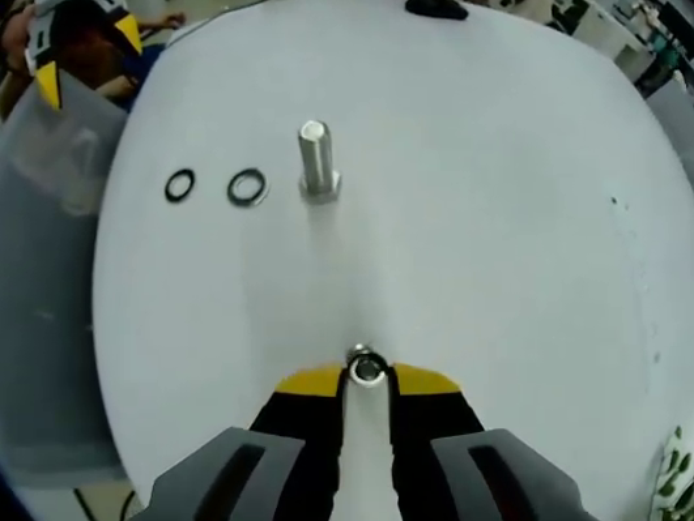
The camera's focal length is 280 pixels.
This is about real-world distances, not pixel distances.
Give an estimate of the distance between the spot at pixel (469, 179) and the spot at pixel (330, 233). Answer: 12.8 centimeters
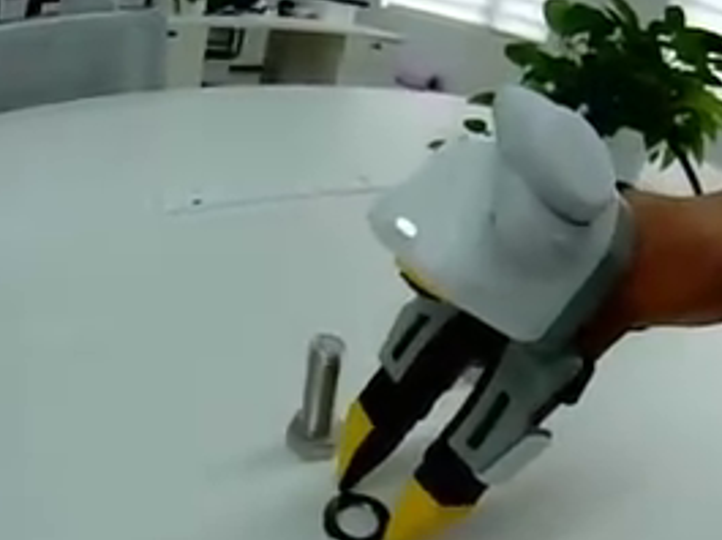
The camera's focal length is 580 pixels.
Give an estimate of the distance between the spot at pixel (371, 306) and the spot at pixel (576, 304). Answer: 26.9 centimeters
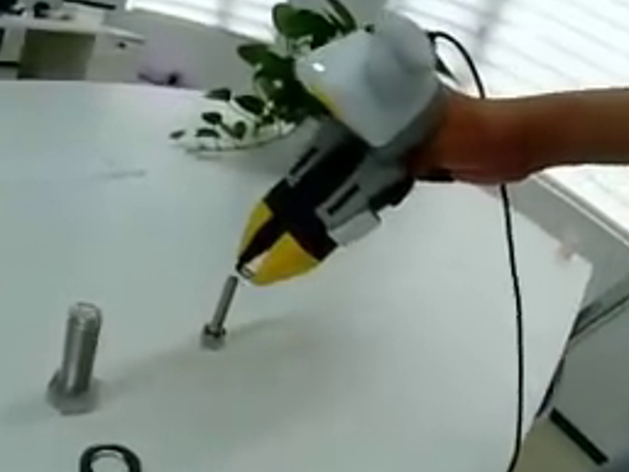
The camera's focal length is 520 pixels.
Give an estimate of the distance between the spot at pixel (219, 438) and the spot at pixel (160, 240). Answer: 26.8 centimeters
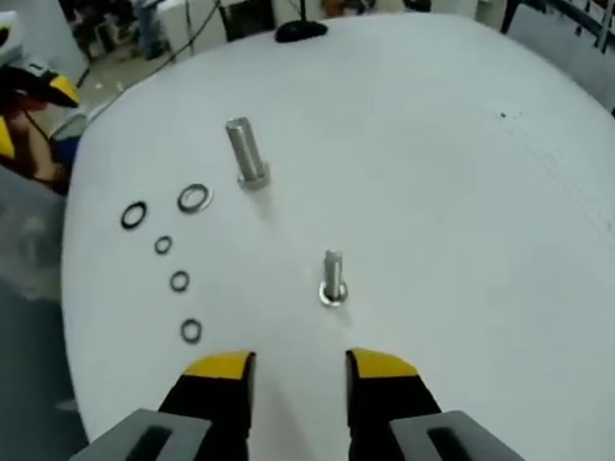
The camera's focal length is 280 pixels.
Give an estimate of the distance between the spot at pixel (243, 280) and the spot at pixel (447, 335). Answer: 15.5 centimeters
